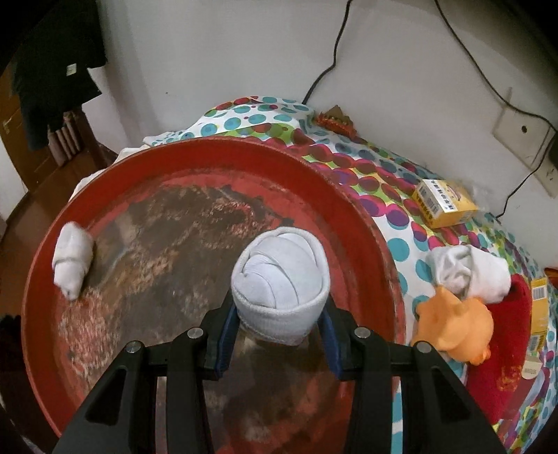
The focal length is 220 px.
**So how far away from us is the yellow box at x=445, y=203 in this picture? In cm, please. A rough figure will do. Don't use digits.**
Eighteen centimetres

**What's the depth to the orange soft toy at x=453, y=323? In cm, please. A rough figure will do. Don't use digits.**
Ten centimetres

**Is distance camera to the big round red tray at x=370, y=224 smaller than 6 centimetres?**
Nope

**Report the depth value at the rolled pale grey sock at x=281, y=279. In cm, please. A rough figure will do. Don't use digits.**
Nine centimetres

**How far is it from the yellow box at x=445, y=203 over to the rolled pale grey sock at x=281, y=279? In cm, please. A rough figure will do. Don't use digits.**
Twenty-one centimetres

